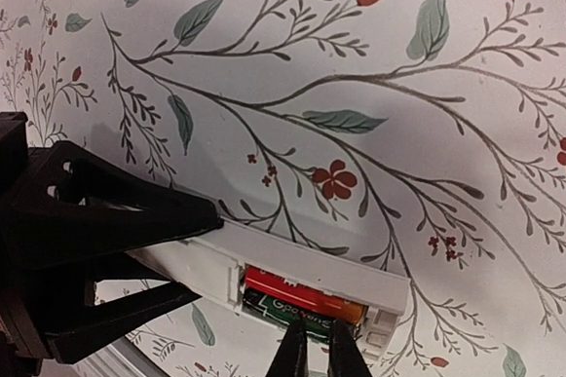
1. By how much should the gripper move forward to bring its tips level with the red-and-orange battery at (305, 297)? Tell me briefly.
1.4 centimetres or so.
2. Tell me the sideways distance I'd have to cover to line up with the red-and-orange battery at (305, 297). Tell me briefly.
Should be 0.4 centimetres to the left.
